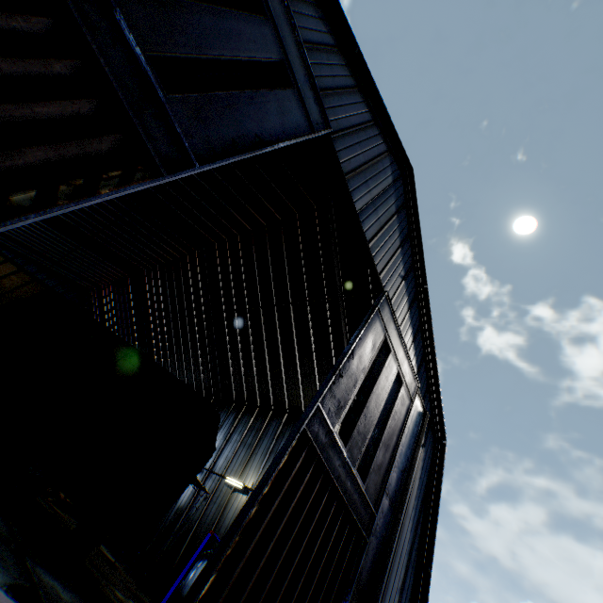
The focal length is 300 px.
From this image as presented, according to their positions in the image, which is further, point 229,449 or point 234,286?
point 234,286

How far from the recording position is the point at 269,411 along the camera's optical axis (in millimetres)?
21578

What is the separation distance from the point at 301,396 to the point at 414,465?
9.21 meters

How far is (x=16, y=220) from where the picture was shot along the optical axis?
3426 millimetres

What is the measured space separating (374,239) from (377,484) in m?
8.15

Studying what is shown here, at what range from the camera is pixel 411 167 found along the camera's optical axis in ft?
46.7

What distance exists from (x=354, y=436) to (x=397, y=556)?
530 centimetres

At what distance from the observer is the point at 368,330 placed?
9.80 m

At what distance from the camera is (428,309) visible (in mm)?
14320

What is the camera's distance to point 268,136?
6.96 metres

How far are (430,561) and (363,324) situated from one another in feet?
32.1

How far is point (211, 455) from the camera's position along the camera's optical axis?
10750mm

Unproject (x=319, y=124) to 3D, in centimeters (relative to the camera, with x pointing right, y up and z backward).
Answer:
(53, 512, -873)

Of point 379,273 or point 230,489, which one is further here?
point 230,489

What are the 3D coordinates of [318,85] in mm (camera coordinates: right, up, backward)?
(533, 6612, -9219)

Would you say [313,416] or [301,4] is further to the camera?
[301,4]

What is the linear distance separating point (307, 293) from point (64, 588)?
50.2ft

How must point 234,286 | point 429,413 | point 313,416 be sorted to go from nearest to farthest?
point 313,416
point 429,413
point 234,286

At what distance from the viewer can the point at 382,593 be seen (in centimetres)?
923

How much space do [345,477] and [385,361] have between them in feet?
13.3

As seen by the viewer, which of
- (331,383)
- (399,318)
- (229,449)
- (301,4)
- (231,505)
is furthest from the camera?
(229,449)

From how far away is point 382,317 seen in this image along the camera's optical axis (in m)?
10.6

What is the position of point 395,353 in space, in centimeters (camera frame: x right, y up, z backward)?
(346, -193, -1112)
